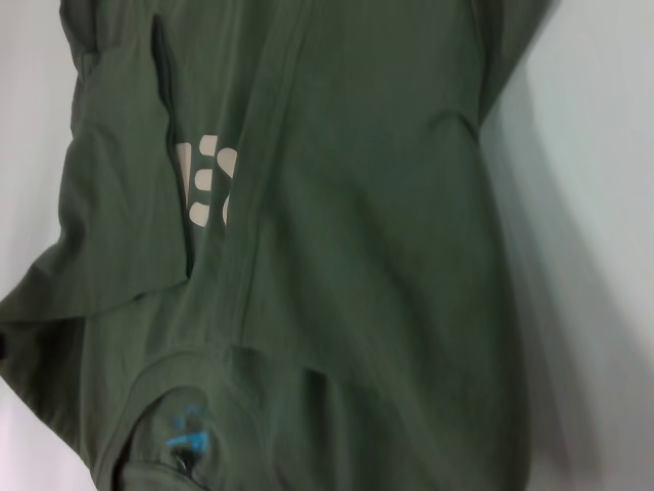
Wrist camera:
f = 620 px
Operator: For the log: distance between the shirt at (357, 257) and the spot at (100, 175)?
[A] 0.081m [B] 0.265m [C] 0.147m
Robot: [B] 0.265m
Operator: Does the camera see the shirt at (357, 257) at a greater distance than the spot at (481, 335)?
[A] No [B] Yes
Robot: [B] Yes
Operator: Which has the larger depth value, the spot at (25, 287) or the spot at (25, 142)?
[A] the spot at (25, 142) [B] the spot at (25, 287)
Robot: [A] the spot at (25, 142)
Operator: Which is nearest the camera out of the spot at (446, 208) and the spot at (77, 315)?
[A] the spot at (446, 208) [B] the spot at (77, 315)
Robot: [A] the spot at (446, 208)
Operator: Give me the direct distance from the spot at (25, 142) to the spot at (481, 335).
[A] 1.059m [B] 0.549m [C] 0.285m
Robot: [B] 0.549m
